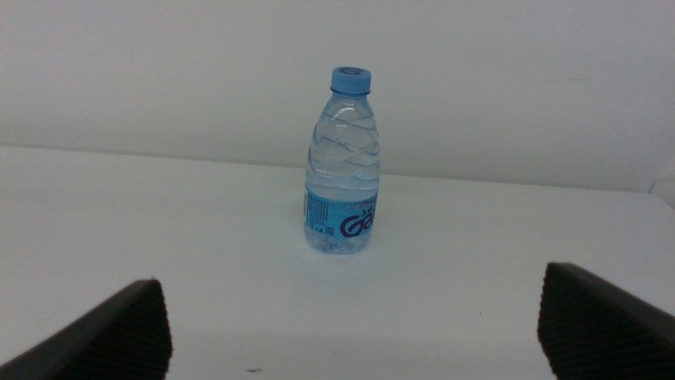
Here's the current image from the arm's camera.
**Question:** What depth would a depth sensor at the camera report for the surface at [470, 279] (cm)?
**Answer:** 44.0 cm

**Question:** What depth would a depth sensor at the camera report for the surface at [156, 362] (cm)?
**Answer:** 11.7 cm

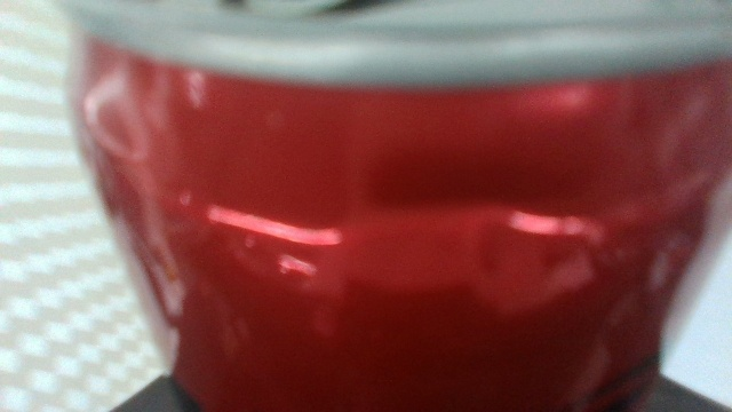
**Question:** What depth would a depth sensor at the camera report for the surface at [444, 174] (cm)?
**Answer:** 28.9 cm

**Question:** What depth would a depth sensor at the camera report for the surface at [269, 208] (cm)?
**Answer:** 25.9 cm

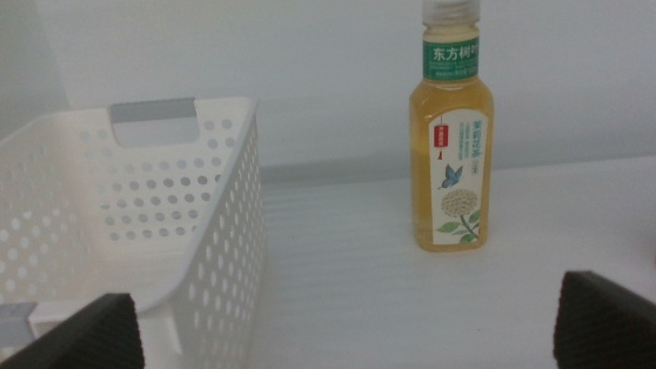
**Question:** What depth would a depth sensor at the camera report for the surface at [427, 203] (cm)?
**Answer:** 43.2 cm

**Question:** What depth would a depth sensor at the camera report for the surface at [119, 182] (cm)?
**Answer:** 47.3 cm

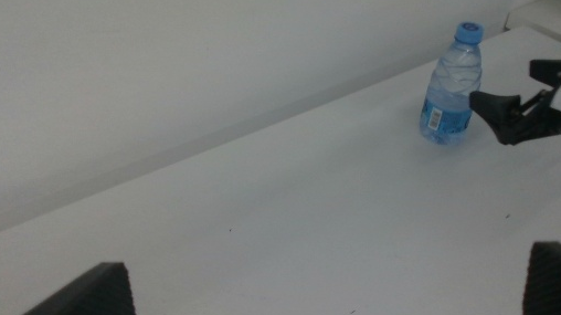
**Question:** What depth would a depth sensor at the camera report for the surface at [558, 54] (cm)?
**Answer:** 81.6 cm

**Question:** What depth would a depth sensor at the camera report for the surface at [434, 185] (cm)?
**Answer:** 61.5 cm

